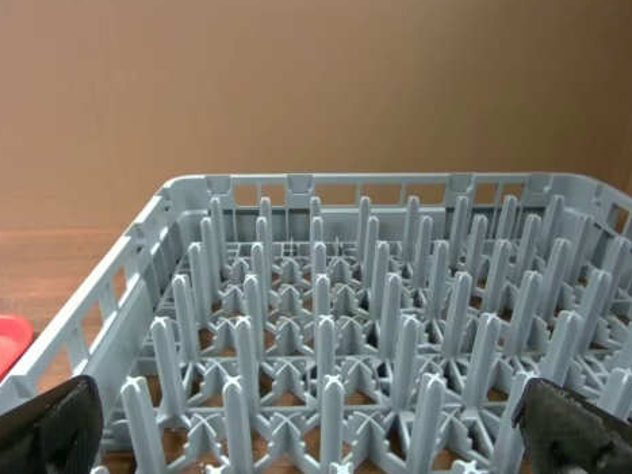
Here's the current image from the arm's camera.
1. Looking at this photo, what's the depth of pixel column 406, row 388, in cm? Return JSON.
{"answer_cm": 30.6}
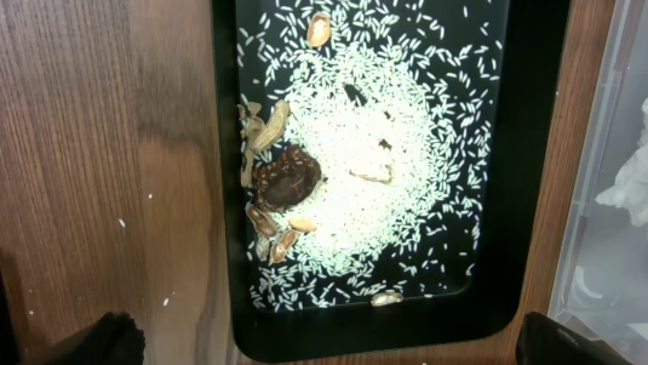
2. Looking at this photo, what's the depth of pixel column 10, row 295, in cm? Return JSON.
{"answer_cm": 24.3}
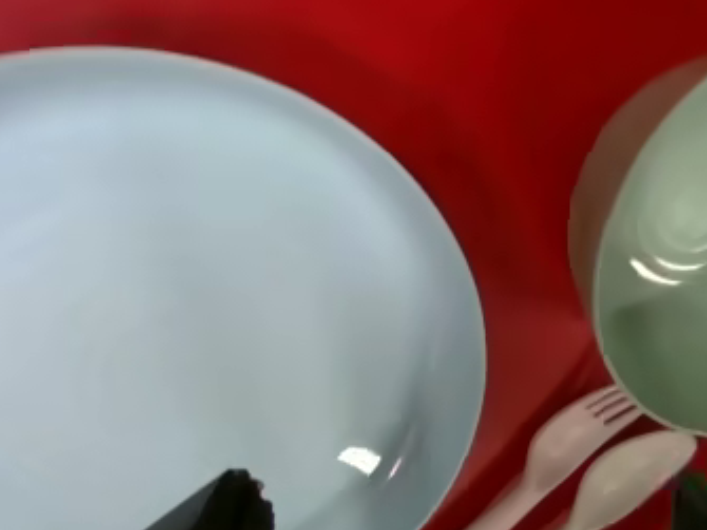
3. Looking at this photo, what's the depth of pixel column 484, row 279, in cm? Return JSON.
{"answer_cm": 21.4}
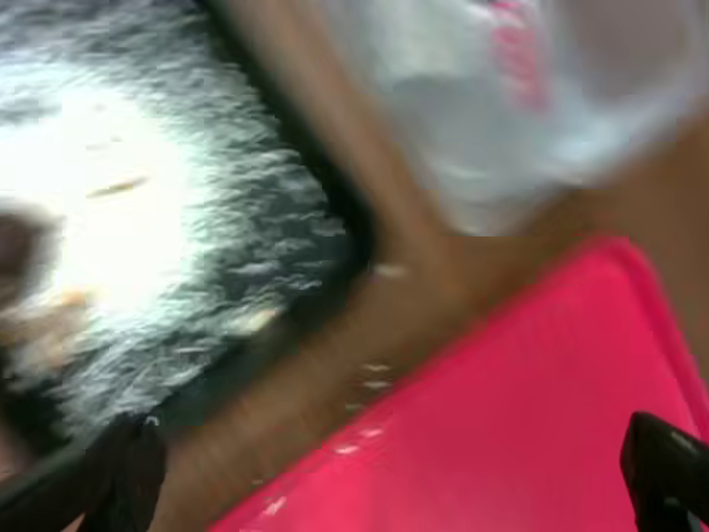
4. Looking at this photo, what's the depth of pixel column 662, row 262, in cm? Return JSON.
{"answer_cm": 39.7}
